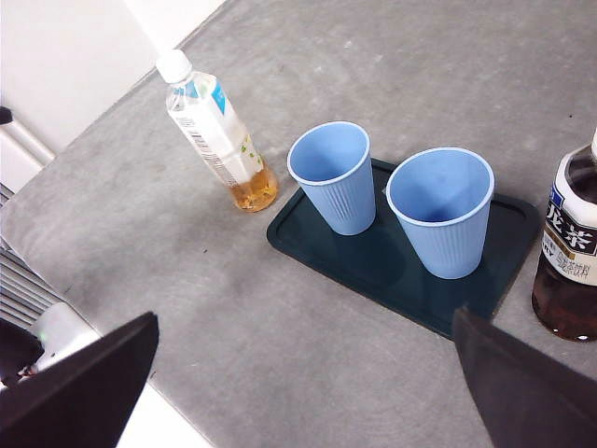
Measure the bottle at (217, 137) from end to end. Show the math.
Physical size ≈ 20.9 cm
Endpoints: (167, 52), (260, 209)
Size in the image = √((260 − 167)² + (209 − 52)²) = 182 px
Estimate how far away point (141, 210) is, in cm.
63.1
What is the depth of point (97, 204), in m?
0.677
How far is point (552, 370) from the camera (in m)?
0.086
